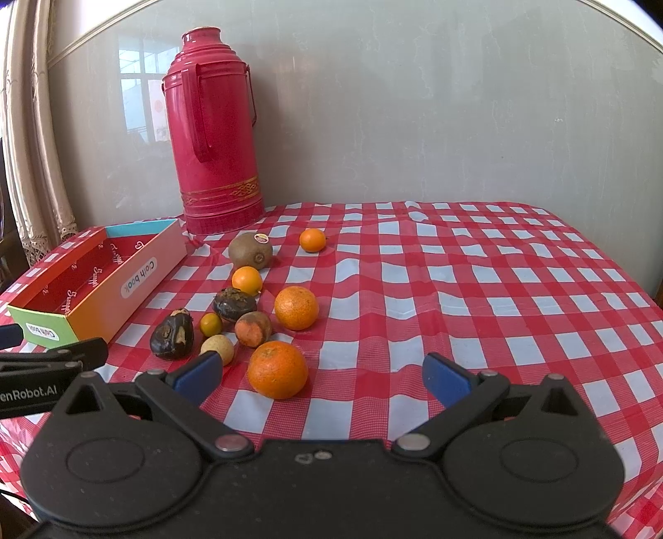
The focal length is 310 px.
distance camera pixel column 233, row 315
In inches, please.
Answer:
Around 10.8 in
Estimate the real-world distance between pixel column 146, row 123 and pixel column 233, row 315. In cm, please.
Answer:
Around 59.8 cm
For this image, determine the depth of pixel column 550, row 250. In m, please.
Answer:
Around 0.371 m
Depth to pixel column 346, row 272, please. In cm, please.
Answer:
Around 35.4 cm
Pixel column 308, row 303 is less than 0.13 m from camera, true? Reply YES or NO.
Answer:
NO
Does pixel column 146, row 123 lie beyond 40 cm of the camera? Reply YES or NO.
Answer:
YES
